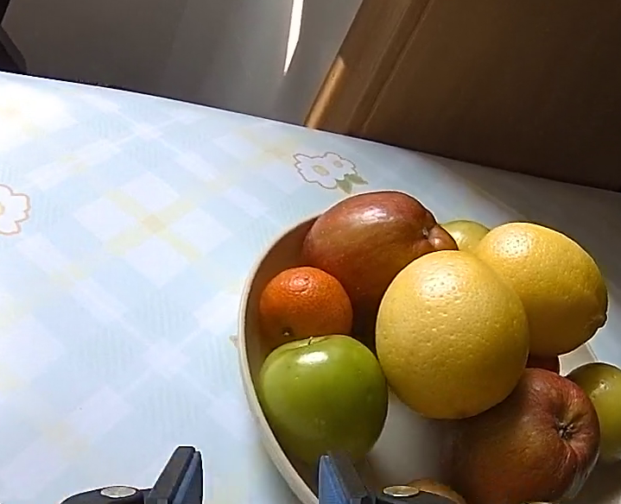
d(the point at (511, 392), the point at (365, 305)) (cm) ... 7.3
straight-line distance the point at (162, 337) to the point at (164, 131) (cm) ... 14.5
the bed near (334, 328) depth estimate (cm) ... not in this picture
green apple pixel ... (326, 396)
